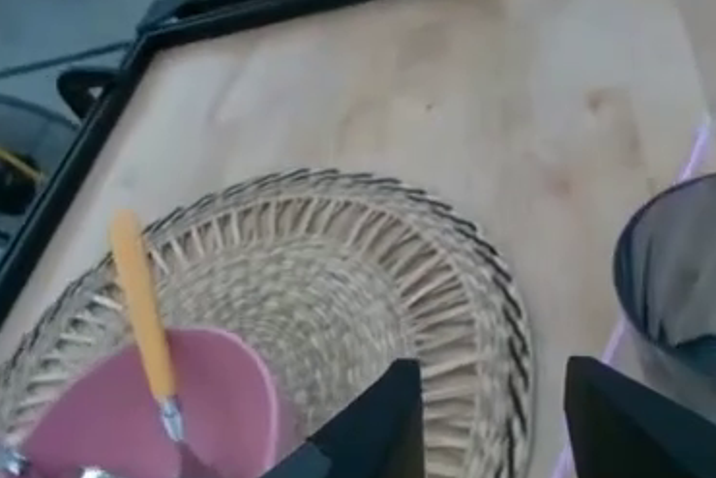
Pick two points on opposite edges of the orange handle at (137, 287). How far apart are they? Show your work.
Physical size ≈ 10.0 cm
Edges: (119, 211), (164, 400)
Apparent size = sqrt((164 - 119)^2 + (400 - 211)^2) = 194 px
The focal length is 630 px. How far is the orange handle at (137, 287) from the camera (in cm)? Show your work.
Distance from the camera = focal length * physical size / apparent size = 630 * 10.0 / 194 = 32.5 cm
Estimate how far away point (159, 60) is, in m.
0.682
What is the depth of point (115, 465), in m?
0.332
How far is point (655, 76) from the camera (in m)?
0.452
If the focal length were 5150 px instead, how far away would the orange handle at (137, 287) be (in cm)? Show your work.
Distance from the camera = focal length * physical size / apparent size = 5150 * 10.0 / 194 = 265.5 cm
